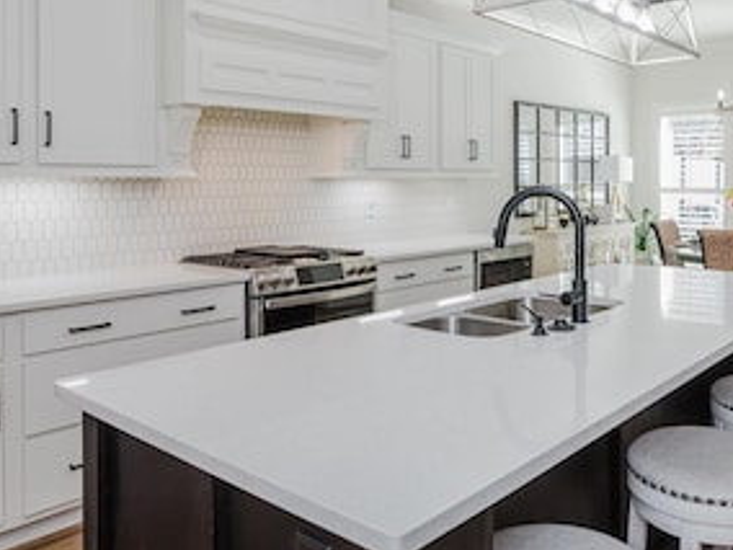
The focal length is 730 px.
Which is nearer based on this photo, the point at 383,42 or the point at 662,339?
the point at 662,339

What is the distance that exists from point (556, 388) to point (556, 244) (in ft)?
14.6

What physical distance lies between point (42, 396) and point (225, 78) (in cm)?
154

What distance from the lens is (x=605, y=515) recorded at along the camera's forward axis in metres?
2.02

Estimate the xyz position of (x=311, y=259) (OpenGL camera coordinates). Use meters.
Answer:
(-0.24, 0.08, -3.69)

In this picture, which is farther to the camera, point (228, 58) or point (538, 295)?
point (228, 58)

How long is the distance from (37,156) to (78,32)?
1.77ft

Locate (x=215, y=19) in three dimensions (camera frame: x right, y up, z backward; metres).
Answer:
(-0.65, 1.15, -3.40)

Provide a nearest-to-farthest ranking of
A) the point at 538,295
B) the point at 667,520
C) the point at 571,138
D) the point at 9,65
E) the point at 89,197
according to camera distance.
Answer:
1. the point at 667,520
2. the point at 538,295
3. the point at 9,65
4. the point at 89,197
5. the point at 571,138

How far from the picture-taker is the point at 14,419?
290 centimetres

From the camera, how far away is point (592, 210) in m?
6.50

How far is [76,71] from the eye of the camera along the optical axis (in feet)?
10.5

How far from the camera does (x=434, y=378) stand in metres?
1.53

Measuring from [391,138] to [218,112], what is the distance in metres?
1.05

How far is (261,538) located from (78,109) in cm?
249

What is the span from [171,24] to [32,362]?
155 cm

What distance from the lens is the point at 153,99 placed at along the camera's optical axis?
3.44 meters

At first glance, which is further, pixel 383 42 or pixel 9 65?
pixel 383 42

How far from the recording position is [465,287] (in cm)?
473

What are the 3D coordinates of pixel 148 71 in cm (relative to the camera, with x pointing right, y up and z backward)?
(-93, 91, -341)

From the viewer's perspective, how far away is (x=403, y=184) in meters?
5.10

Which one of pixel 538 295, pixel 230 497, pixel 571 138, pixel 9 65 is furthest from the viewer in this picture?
pixel 571 138

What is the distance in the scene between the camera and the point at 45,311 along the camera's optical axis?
115 inches
